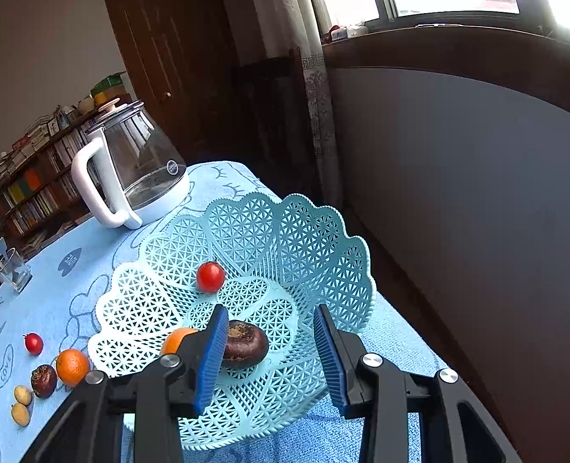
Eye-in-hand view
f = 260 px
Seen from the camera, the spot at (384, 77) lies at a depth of 24.5 inches.
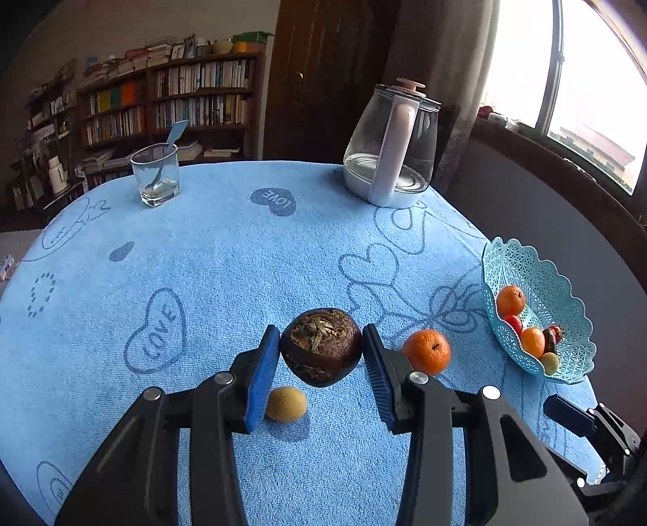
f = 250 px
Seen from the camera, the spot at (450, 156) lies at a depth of 37.4 inches.
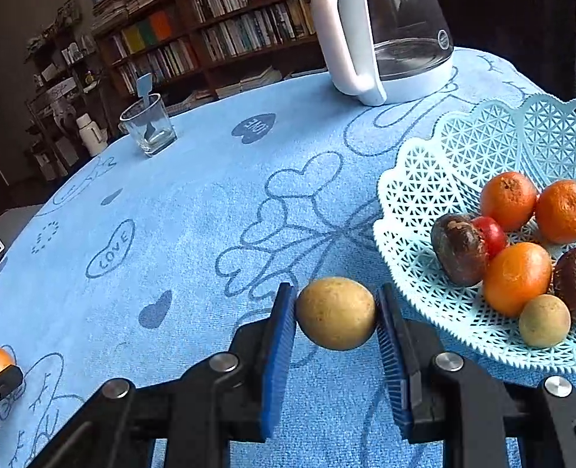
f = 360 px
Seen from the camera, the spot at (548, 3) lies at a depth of 28.1 inches.
